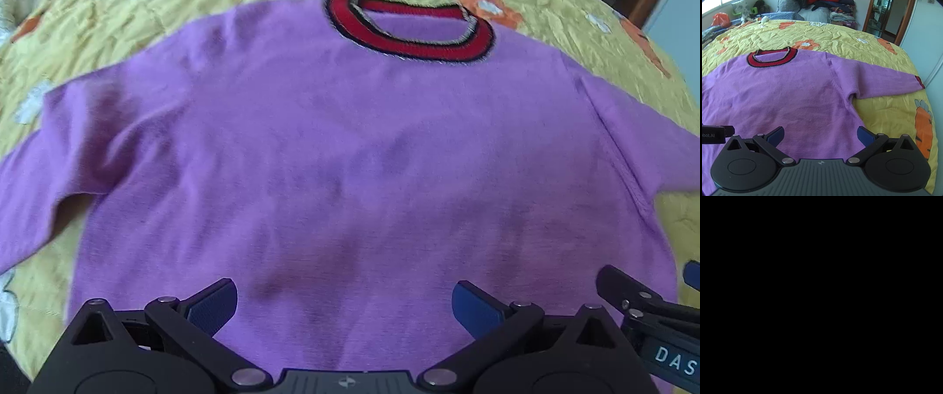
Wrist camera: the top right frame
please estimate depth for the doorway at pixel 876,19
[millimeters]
I'd estimate 3010 millimeters.
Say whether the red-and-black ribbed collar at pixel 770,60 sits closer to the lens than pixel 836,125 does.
No
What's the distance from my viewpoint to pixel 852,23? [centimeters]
Around 162.2 centimeters.
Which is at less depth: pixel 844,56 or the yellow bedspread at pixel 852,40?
Closer: pixel 844,56
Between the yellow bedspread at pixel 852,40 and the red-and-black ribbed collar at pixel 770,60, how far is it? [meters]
approx 0.353 meters
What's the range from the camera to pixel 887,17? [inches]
94.4 inches.
